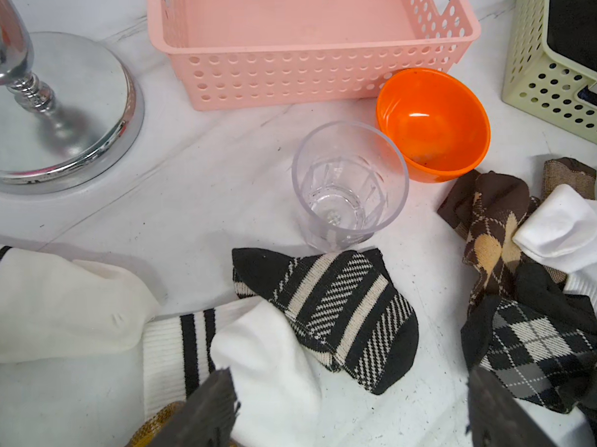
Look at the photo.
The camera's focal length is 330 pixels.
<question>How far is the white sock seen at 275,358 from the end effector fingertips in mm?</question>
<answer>149</answer>
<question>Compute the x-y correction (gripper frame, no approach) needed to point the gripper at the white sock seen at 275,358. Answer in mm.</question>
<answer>left 43 / down 109</answer>
